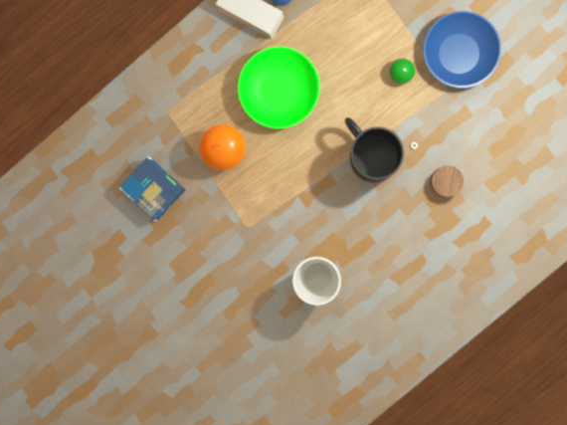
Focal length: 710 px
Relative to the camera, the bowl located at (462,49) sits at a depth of 46.5 in.
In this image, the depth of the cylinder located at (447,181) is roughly 45.5 in.
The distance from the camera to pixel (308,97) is 46.8 in.
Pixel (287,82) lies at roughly 47.3 in from the camera.
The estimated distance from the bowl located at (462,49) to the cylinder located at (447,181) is 8.8 in.
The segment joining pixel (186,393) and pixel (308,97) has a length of 21.4 in.
